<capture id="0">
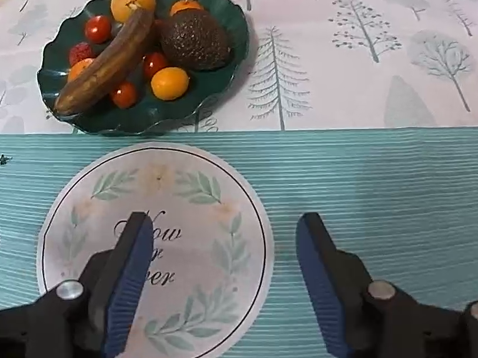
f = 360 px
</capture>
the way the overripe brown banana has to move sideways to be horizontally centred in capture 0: right.
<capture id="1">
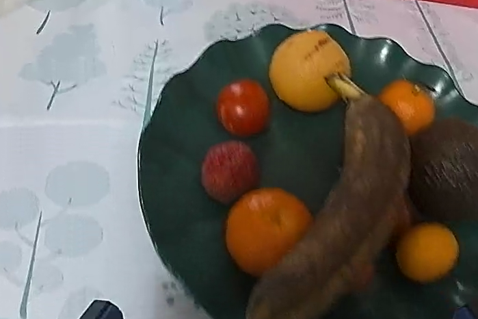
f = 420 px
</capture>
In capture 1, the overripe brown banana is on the right.
